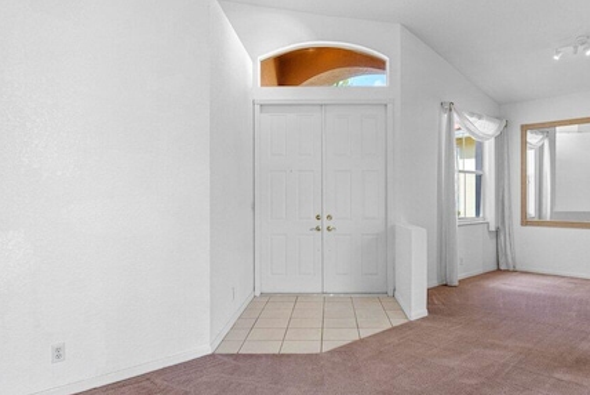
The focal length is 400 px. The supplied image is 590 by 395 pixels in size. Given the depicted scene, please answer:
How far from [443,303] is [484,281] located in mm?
1472

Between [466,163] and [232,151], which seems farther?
[466,163]

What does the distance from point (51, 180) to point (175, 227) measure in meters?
0.80

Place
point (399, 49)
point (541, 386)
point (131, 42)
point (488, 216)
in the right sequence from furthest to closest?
point (488, 216), point (399, 49), point (131, 42), point (541, 386)

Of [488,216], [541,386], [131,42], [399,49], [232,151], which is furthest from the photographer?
[488,216]

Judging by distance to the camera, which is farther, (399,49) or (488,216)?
(488,216)

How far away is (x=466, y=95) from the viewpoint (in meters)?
5.56

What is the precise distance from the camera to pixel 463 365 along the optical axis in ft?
8.82

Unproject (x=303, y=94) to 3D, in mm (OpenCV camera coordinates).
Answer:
(121, -1187, 4608)

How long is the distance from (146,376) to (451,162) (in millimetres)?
4167

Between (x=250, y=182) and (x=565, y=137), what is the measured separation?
15.5 ft

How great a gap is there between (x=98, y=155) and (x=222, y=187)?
1096 mm

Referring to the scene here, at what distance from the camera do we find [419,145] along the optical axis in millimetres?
4800

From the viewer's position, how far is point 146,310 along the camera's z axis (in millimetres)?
2798

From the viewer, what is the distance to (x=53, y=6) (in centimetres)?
250

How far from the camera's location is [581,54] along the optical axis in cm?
452

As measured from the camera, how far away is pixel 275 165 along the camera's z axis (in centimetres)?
473

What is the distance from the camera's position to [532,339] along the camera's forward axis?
3.16m

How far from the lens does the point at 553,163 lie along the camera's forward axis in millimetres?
5749

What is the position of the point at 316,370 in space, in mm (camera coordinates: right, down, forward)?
(155, 1184, 2685)

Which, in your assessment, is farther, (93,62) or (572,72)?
(572,72)

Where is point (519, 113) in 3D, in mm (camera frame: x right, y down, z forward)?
(3557, -1320, 6012)

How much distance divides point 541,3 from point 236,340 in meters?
4.29
